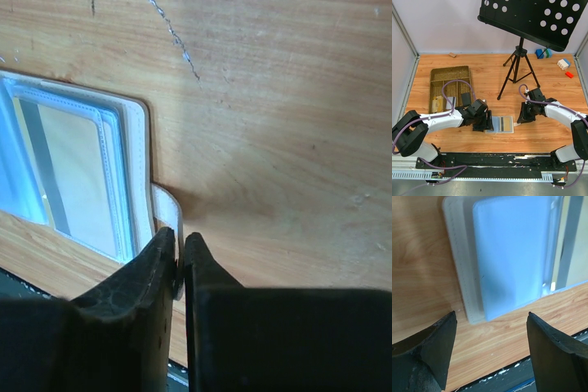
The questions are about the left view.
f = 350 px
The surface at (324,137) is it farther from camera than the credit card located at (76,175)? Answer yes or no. No
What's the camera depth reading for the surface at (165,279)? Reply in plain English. The surface at (165,279) sits about 114mm away.
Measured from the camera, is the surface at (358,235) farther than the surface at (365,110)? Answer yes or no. Yes
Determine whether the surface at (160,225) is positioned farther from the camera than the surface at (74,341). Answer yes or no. Yes
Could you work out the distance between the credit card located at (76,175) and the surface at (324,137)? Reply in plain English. The distance is about 119mm.
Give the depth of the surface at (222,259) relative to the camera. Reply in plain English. I'd say 177mm.
